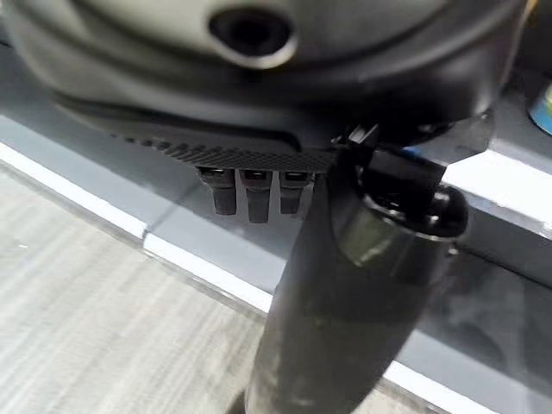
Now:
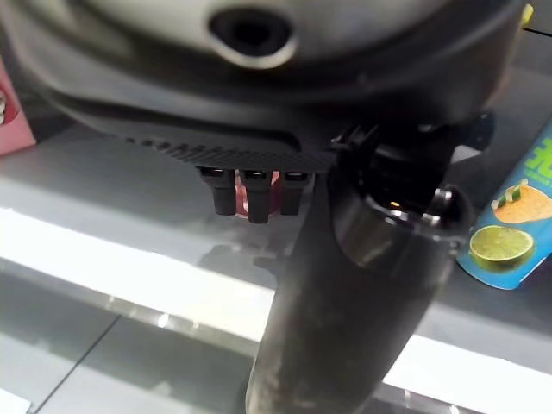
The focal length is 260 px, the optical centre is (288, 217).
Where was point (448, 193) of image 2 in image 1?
on the gripper
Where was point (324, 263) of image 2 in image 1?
on the gripper
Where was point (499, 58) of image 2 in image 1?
on the gripper
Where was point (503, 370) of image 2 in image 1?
[541, 181]
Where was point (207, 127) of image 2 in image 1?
on the gripper
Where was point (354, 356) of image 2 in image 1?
on the gripper
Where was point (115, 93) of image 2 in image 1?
on the gripper
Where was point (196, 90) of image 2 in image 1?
on the gripper
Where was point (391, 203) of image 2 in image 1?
on the gripper
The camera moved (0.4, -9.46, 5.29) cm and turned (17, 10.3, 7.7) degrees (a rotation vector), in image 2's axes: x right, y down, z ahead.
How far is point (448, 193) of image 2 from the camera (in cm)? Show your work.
In image 1: it moves with the camera, so can't triangulate
Estimated depth ≈ 7.0 cm
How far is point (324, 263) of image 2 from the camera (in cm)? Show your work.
In image 1: it moves with the camera, so can't triangulate
Estimated depth ≈ 7.3 cm
